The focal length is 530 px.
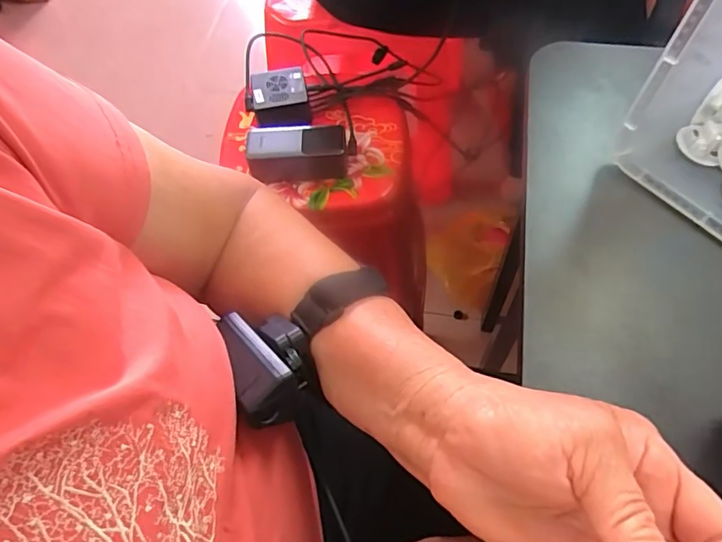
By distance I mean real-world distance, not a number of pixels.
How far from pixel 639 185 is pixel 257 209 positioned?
25.2cm

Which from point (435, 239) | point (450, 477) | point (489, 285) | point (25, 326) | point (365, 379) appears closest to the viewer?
point (25, 326)

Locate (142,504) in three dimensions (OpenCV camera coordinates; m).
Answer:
(-0.087, 0.093, 0.211)

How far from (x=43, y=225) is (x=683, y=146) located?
366mm

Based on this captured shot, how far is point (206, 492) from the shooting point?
9.38 inches

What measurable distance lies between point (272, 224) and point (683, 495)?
264mm

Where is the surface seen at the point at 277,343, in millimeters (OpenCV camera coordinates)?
(-46, 39, 289)

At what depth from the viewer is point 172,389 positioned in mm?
227

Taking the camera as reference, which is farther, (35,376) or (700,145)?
(700,145)

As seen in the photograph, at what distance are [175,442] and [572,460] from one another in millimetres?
160

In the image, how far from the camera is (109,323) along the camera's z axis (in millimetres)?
217

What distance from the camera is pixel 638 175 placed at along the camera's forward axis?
0.341 metres

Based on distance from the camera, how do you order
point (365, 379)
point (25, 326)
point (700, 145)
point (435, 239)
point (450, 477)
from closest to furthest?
point (25, 326), point (450, 477), point (365, 379), point (700, 145), point (435, 239)

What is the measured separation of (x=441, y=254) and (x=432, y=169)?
6.71 inches

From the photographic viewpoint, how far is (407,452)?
0.834ft

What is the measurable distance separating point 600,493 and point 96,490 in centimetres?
19.0

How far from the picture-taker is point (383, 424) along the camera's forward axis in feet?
0.872

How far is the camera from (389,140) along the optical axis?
748 millimetres

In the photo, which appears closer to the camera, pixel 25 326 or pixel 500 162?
pixel 25 326

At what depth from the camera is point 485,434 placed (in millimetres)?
220

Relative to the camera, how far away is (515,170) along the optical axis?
3.861ft

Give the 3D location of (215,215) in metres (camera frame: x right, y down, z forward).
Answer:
(-0.091, -0.035, 0.333)

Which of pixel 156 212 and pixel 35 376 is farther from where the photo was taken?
pixel 156 212
